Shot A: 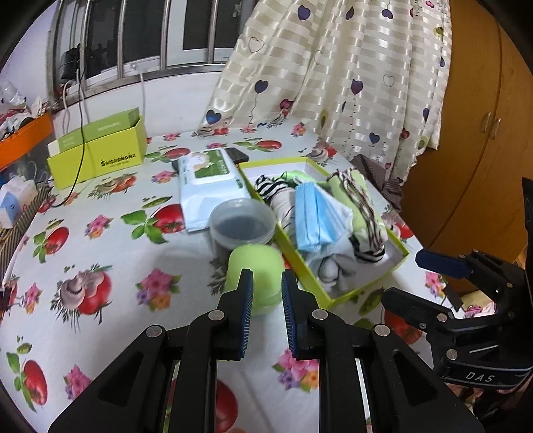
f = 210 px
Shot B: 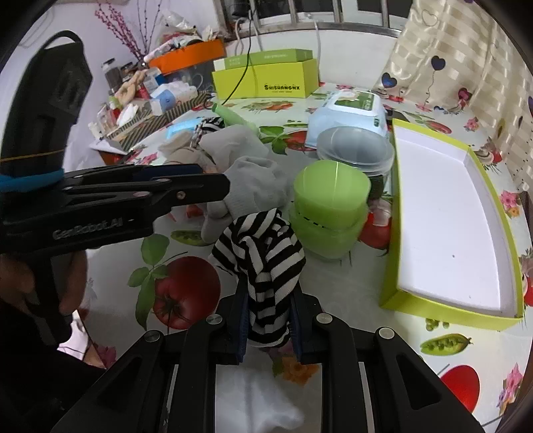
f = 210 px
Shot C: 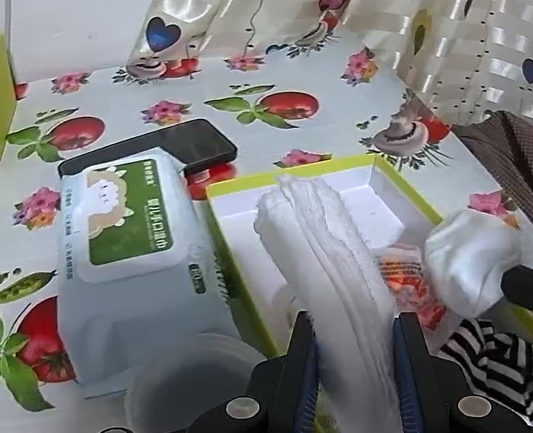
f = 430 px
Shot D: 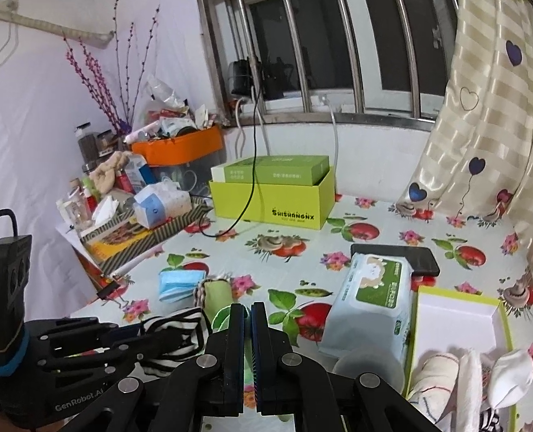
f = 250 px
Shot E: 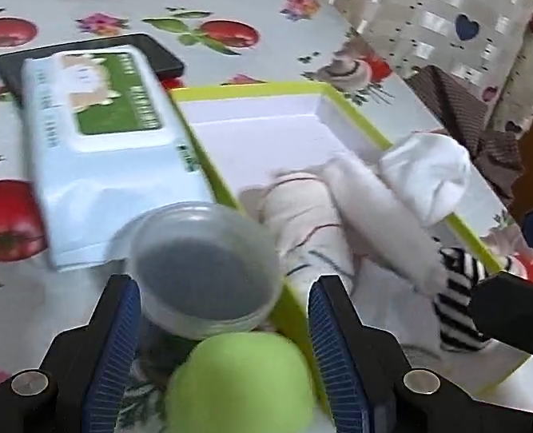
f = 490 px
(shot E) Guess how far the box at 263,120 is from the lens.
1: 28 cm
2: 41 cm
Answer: 2
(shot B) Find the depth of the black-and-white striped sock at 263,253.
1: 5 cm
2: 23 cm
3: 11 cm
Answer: 3
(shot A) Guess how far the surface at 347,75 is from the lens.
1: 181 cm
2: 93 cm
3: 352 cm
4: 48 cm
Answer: 4
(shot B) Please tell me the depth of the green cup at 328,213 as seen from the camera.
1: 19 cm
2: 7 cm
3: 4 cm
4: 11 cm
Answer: 4
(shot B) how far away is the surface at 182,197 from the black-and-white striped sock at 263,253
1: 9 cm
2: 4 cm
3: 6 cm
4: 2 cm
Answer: 3
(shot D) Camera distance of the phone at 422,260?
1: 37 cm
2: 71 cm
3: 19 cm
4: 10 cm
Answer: 1
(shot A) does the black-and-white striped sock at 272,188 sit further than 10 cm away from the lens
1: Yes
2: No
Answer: 1
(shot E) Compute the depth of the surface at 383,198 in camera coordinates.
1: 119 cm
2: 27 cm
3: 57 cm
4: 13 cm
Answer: 2
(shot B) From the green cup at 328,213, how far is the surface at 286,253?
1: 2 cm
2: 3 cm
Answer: 2
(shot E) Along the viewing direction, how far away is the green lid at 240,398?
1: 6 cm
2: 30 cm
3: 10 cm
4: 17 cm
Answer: 4
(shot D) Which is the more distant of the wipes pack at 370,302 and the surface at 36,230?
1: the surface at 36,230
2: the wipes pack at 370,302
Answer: 1
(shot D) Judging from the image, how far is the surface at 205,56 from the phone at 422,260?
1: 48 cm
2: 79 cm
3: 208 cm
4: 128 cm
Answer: 2
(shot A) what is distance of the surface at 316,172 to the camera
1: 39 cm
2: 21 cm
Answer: 1
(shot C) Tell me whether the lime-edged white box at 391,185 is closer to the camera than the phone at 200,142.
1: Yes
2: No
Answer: 1
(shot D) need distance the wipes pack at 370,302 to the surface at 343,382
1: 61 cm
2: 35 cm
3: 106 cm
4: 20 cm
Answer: 4
